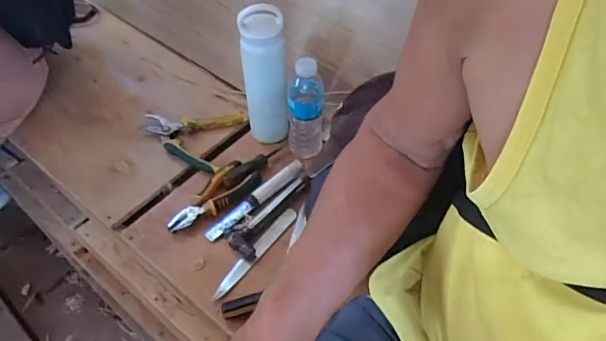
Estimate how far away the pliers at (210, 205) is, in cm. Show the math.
Edge pixels: (167, 228), (261, 178)
True span parallel to the image plane ~ 16.1 cm
Span in pixels = sqrt((261 - 167)**2 + (228 - 178)**2) = 106 px
Focal length ~ 460 px
Depth = focal length * true span / span in pixels = 460 * 16.1 / 106 = 69.9 cm
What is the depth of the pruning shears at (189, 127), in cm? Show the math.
Edge pixels: (145, 117), (246, 118)
True span parallel to the image plane ~ 17.2 cm
Span in pixels = sqrt((246 - 145)**2 + (118 - 117)**2) = 101 px
Depth = focal length * true span / span in pixels = 460 * 17.2 / 101 = 78.3 cm
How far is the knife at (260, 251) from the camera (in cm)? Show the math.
Edge pixels: (294, 210), (212, 299)
True span parallel to the image plane ~ 17.1 cm
Span in pixels = sqrt((294 - 212)**2 + (299 - 210)**2) = 121 px
Depth = focal length * true span / span in pixels = 460 * 17.1 / 121 = 65.0 cm
